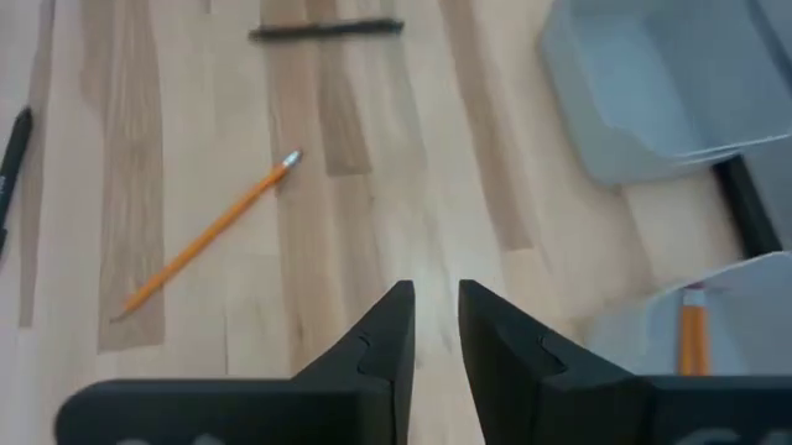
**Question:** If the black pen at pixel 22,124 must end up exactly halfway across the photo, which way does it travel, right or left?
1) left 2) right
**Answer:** 2

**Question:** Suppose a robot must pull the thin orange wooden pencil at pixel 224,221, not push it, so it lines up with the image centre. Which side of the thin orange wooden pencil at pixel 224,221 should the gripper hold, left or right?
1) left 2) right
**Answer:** 2

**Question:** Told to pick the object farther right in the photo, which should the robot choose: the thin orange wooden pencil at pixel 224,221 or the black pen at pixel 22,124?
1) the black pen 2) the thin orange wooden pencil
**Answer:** 2

